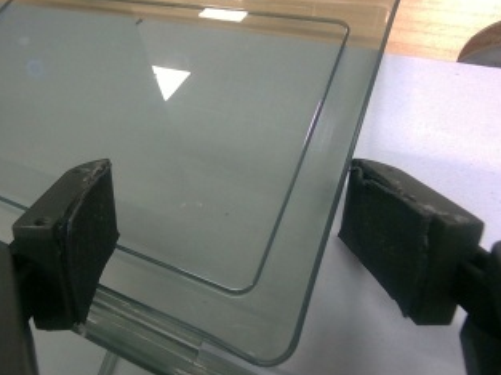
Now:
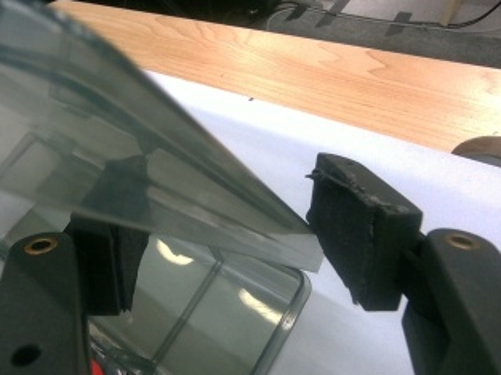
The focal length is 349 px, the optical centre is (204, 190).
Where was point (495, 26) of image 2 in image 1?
out of view
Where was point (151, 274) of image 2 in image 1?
hidden
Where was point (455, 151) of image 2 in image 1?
[462, 52]
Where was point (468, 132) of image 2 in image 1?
[481, 16]
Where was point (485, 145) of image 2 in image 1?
out of view
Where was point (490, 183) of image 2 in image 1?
out of view
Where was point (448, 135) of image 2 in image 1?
[451, 27]
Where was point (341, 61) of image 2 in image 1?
out of view
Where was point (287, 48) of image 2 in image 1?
out of view
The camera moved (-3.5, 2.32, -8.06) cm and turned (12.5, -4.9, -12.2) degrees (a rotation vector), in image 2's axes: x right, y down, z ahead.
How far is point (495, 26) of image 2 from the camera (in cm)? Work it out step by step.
Same point in image 1: out of view, so can't triangulate
Depth by eye: about 114.4 cm
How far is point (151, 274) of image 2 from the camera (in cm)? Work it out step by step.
Same point in image 1: hidden, so can't triangulate
Depth by eye: about 19.2 cm
